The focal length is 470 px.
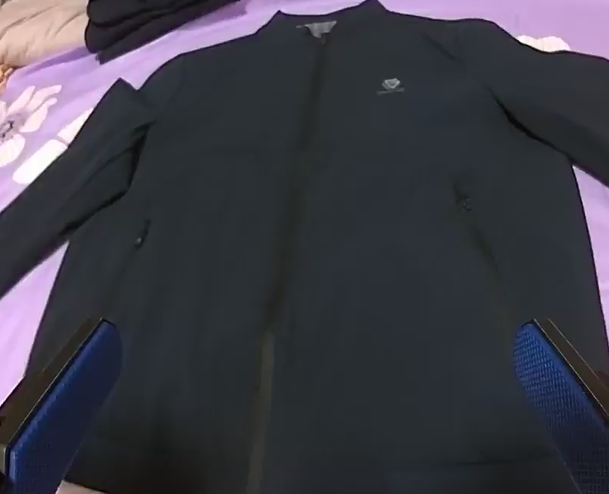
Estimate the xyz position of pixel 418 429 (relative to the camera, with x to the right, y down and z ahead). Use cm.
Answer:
(7.4, 12.4, 29.1)

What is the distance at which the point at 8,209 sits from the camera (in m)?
0.538

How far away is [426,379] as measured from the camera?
1.019 ft

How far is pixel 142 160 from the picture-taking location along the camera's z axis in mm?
542

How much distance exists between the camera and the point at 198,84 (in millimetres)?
611

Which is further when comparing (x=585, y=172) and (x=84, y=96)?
(x=84, y=96)

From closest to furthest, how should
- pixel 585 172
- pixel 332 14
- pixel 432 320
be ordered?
pixel 432 320 → pixel 585 172 → pixel 332 14

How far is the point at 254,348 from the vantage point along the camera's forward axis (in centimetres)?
35.7

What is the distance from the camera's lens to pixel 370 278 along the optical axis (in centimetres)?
37.3

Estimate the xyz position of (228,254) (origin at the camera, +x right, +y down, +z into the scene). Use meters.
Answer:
(-0.070, 0.008, 0.426)

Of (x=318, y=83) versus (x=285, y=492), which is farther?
(x=318, y=83)

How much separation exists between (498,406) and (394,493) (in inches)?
3.53

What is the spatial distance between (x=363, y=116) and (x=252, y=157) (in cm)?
13.1

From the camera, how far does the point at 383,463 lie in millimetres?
284

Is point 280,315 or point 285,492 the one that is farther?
point 280,315

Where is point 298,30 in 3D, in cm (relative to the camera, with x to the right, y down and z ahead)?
(-1.0, -32.2, 64.7)

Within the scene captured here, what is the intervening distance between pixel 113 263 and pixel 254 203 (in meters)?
0.159

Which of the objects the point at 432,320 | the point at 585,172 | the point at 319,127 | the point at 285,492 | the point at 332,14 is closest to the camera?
the point at 285,492

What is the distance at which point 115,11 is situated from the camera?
746mm

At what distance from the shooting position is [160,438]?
329 millimetres

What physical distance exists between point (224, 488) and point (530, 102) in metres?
0.451

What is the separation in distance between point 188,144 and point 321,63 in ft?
0.689

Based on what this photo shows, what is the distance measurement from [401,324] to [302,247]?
117 millimetres
